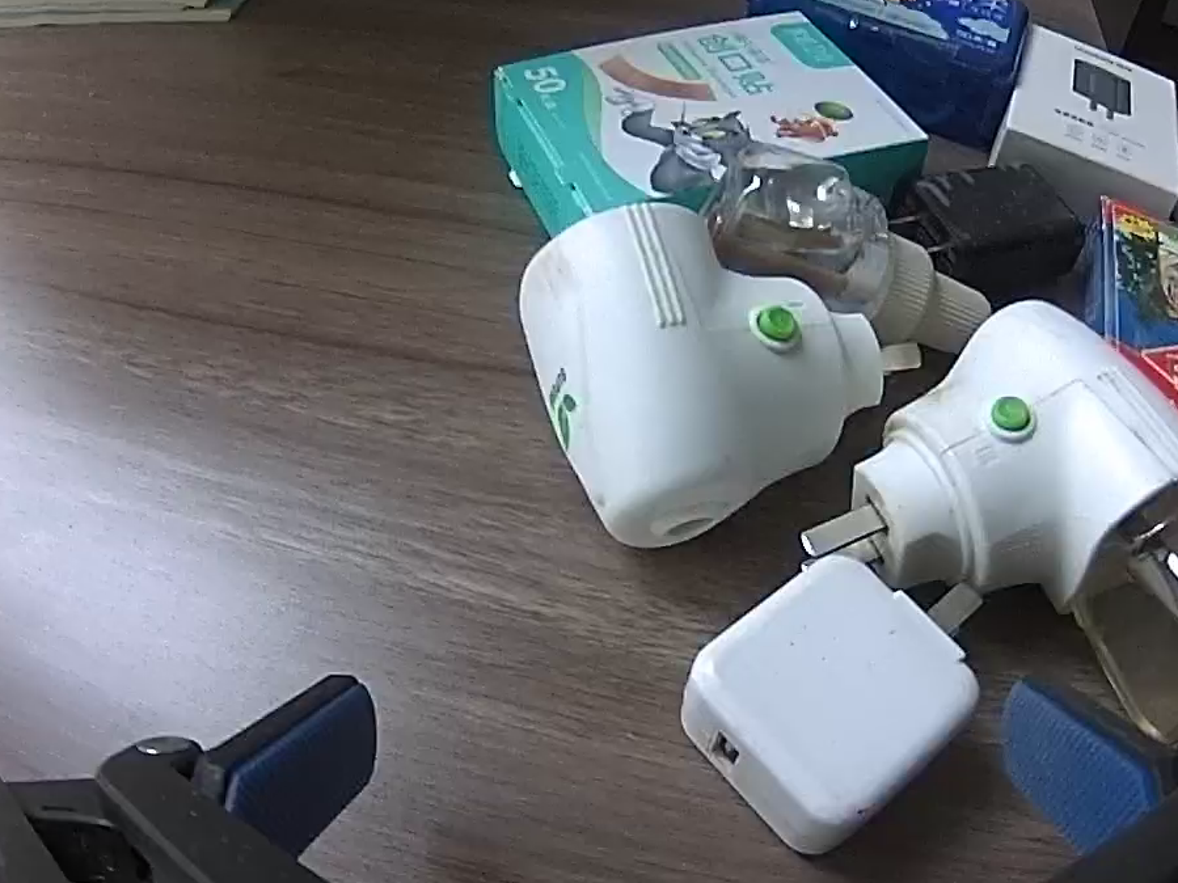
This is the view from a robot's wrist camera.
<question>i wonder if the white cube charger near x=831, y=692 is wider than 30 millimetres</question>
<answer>yes</answer>
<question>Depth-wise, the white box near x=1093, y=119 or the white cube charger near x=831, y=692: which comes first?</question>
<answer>Pretty sure it's the white cube charger.</answer>
